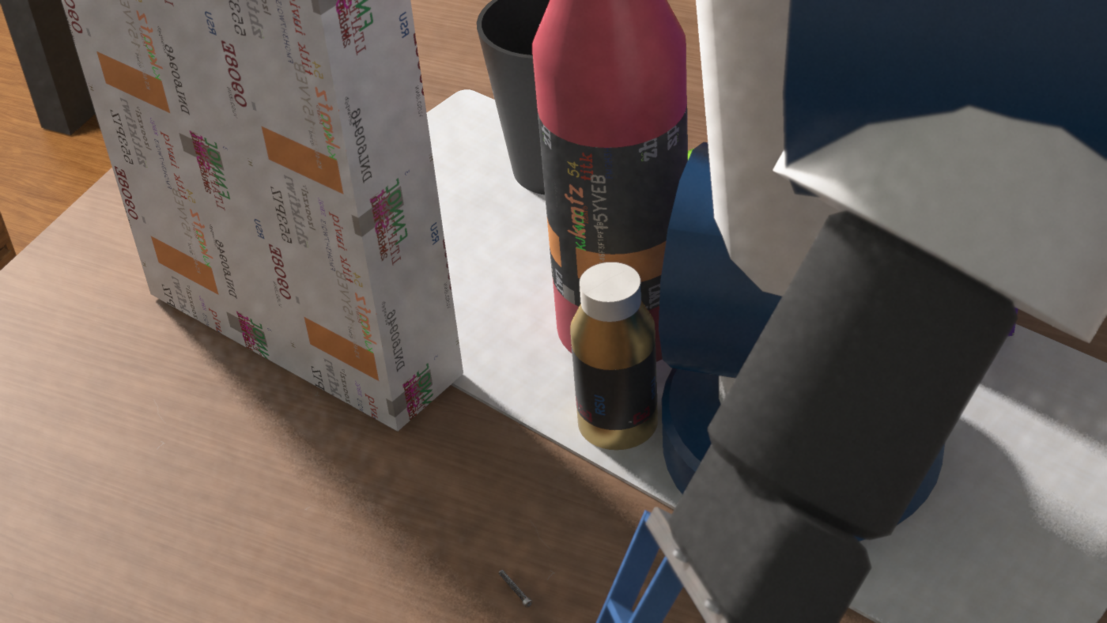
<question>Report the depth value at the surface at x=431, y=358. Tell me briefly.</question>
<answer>Around 87.9 centimeters.</answer>
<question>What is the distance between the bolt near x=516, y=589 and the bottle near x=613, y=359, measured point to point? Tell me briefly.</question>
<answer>Somewhere around 12.3 centimeters.</answer>
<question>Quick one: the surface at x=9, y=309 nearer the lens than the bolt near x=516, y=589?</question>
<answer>nope</answer>
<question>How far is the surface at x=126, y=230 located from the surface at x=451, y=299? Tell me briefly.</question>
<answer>About 27.1 centimeters, straight-line.</answer>
